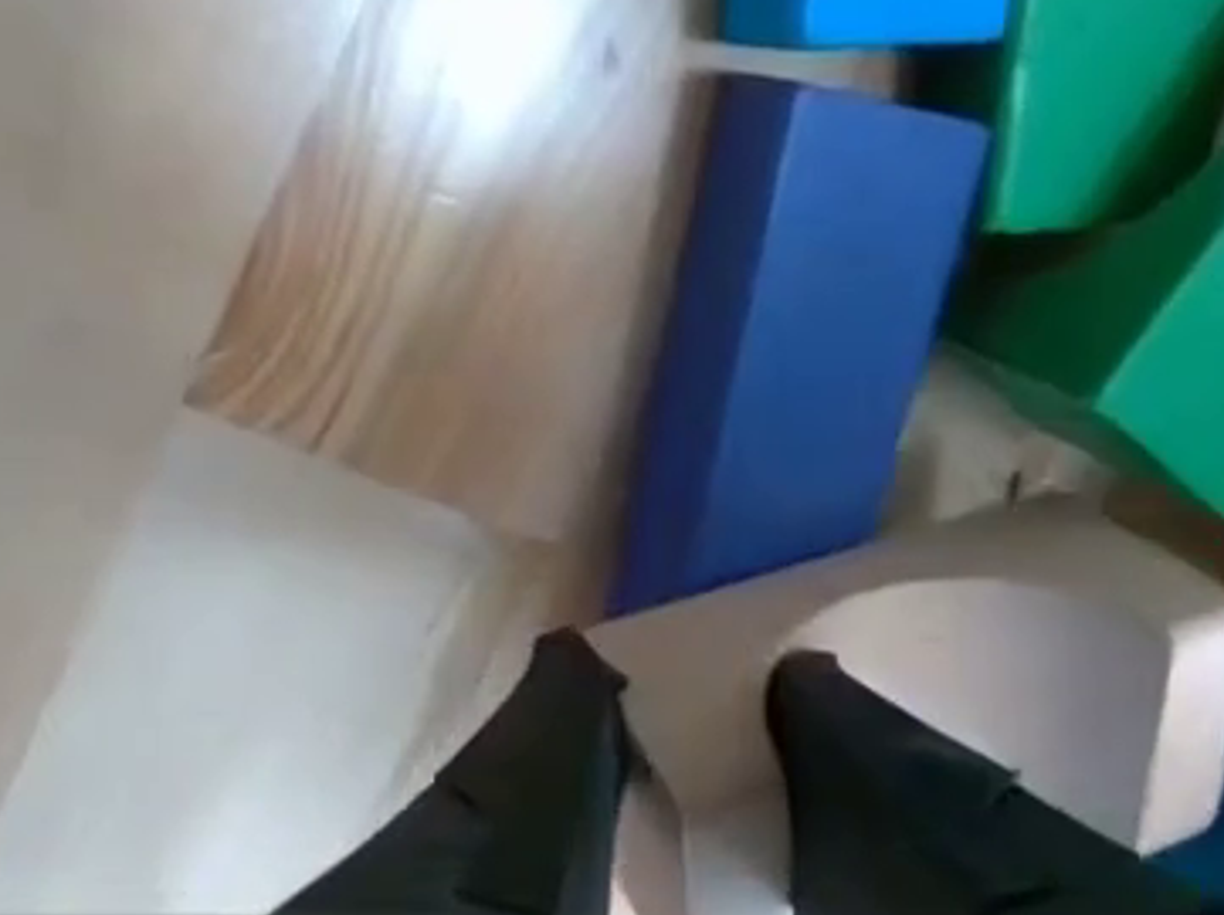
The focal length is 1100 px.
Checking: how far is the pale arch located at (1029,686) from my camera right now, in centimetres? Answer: 11.5 centimetres
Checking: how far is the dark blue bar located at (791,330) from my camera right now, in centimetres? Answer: 10.9 centimetres
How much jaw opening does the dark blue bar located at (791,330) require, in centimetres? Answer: 2.7 centimetres
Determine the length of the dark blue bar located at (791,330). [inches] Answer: 1.9 inches
